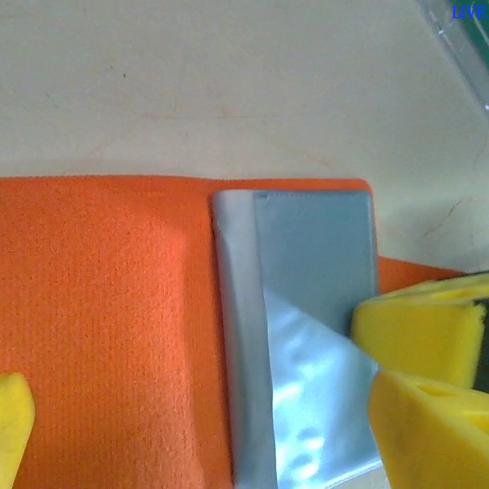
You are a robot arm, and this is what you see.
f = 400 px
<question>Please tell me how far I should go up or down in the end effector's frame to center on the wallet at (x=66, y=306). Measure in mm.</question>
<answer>Up by 13 mm</answer>
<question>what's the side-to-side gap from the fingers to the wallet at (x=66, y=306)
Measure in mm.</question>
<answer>Left by 33 mm</answer>
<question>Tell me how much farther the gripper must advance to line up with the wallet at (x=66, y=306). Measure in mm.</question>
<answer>16 mm</answer>
